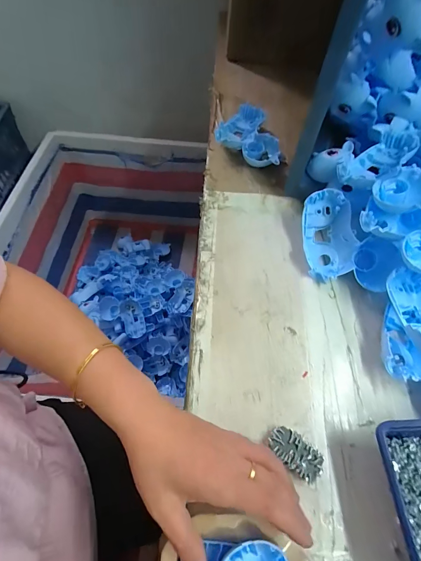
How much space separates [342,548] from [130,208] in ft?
3.998

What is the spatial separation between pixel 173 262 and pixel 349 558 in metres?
1.125

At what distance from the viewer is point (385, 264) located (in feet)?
1.318

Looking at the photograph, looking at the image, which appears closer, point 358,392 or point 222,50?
point 358,392

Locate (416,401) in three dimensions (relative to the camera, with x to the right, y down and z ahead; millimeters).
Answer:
(236, 138, 346)

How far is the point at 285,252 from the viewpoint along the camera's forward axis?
0.448m

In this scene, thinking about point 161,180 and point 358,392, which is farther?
point 161,180

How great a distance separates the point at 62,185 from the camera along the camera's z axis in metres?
1.071

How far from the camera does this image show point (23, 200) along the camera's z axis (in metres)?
0.926

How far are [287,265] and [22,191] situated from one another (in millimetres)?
903

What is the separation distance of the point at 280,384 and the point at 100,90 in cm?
110.3

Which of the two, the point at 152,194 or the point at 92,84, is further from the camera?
the point at 152,194

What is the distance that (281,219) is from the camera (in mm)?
481

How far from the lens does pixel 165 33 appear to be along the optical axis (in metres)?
0.706

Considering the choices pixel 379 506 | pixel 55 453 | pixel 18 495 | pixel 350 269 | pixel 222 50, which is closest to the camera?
pixel 18 495

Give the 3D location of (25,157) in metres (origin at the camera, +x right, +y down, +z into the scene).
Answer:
(-0.721, -0.481, 1.184)

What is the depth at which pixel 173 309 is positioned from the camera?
96.1 centimetres

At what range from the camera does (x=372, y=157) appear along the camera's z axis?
43.8cm

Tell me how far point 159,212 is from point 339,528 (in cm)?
116.3

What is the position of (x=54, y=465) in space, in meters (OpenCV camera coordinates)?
(-0.168, 0.199, 0.327)

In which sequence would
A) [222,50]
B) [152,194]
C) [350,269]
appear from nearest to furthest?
1. [350,269]
2. [222,50]
3. [152,194]

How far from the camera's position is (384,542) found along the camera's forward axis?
0.280m

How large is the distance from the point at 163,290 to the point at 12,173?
2.563 ft
